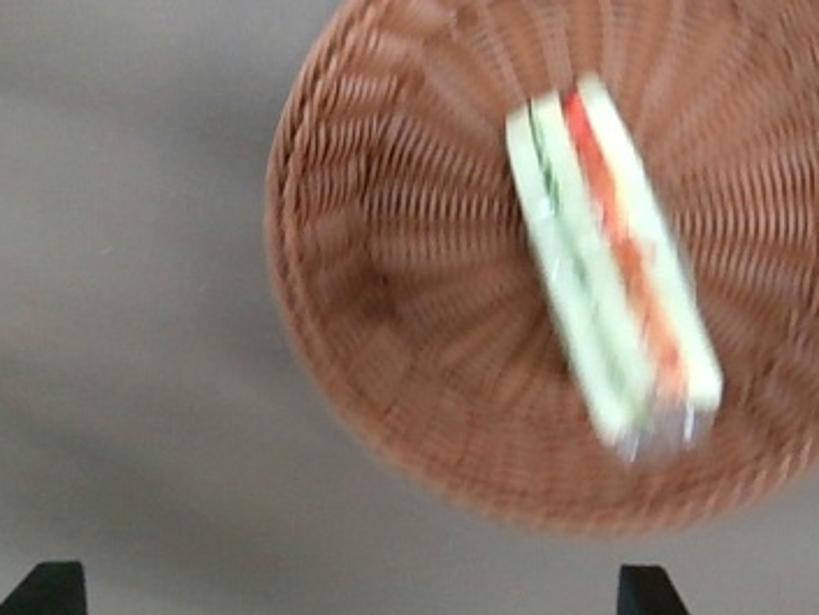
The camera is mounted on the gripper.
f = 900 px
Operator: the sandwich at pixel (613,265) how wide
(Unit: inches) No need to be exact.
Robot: 2
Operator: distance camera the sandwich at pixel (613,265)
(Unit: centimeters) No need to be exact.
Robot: 35
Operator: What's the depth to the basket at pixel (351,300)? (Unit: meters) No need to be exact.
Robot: 0.43
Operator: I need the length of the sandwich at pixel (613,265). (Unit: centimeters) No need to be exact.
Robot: 16
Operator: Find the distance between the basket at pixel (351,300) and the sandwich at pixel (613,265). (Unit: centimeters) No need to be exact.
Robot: 14
